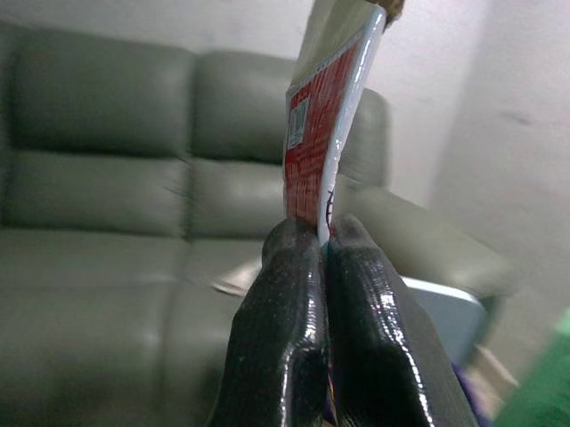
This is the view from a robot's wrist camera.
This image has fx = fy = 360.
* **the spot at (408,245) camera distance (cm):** 90.7
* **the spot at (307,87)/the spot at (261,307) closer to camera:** spot at (261,307)
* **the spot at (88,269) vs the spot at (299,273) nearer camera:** spot at (299,273)
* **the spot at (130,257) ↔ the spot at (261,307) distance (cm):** 93.7
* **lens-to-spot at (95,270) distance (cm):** 85.5
